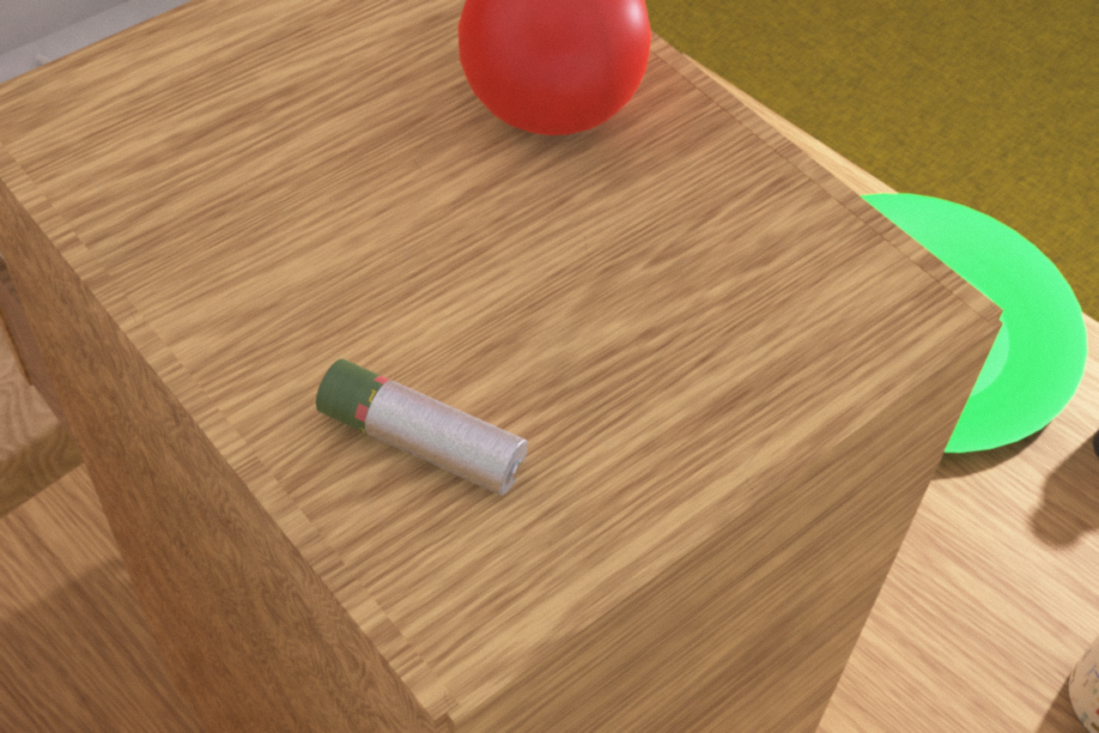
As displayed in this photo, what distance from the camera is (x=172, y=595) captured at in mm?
704

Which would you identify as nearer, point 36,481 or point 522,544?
point 522,544

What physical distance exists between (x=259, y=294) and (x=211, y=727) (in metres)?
0.465

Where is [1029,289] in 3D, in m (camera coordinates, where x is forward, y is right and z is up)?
(1.131, 0.378, 0.061)

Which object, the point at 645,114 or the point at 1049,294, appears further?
the point at 1049,294

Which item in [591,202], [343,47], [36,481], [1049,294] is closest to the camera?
[591,202]

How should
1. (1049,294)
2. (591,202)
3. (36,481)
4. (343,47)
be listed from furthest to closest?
(36,481) → (1049,294) → (343,47) → (591,202)

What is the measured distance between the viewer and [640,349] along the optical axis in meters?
0.474

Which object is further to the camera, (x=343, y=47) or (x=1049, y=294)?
(x=1049, y=294)

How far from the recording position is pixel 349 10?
0.573m

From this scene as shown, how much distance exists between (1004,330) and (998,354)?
0.026m

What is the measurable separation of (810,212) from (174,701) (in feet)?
1.905

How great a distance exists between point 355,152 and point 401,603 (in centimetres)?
18.6

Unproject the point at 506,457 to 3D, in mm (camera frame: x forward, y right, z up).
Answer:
(424, -13, -27)

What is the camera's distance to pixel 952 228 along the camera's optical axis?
1166 mm

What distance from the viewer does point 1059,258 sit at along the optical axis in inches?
81.37

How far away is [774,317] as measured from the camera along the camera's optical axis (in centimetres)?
48.4

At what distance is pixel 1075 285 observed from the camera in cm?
203.7

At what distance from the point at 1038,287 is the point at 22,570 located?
783 millimetres

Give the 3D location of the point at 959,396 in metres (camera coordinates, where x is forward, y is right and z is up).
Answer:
(0.511, 0.146, -0.011)

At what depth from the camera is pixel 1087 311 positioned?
2007mm

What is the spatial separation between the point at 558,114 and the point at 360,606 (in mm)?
189

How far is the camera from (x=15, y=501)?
1.260 metres
